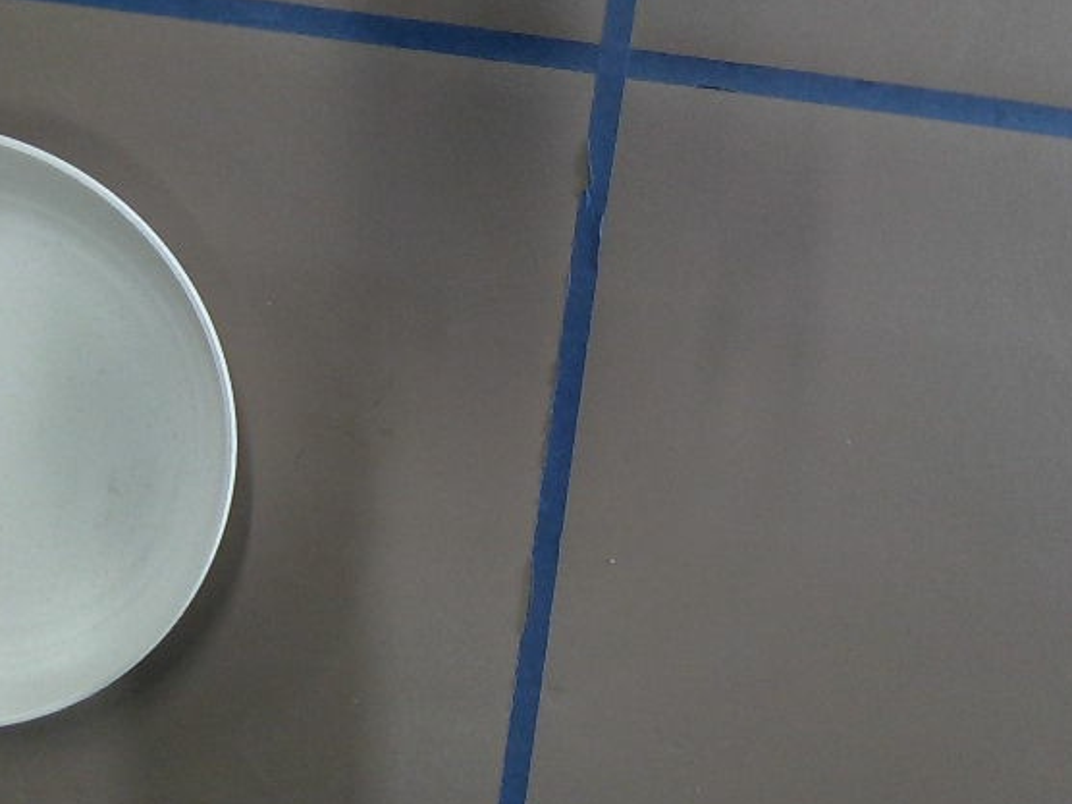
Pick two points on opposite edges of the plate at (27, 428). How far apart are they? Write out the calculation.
True size: about 18.8 cm
Opposite edges: (65, 162), (65, 708)
Apparent size = 708 - 162 = 546 px
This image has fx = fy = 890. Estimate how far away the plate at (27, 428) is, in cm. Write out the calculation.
Depth = focal length * true size / apparent size = 890 * 18.8 / 546 = 30.6 cm
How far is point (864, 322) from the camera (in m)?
0.322
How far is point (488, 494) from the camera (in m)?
0.326
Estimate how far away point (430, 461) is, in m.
0.325
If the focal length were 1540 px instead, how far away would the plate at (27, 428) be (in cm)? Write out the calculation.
Depth = focal length * true size / apparent size = 1540 * 18.8 / 546 = 53.0 cm
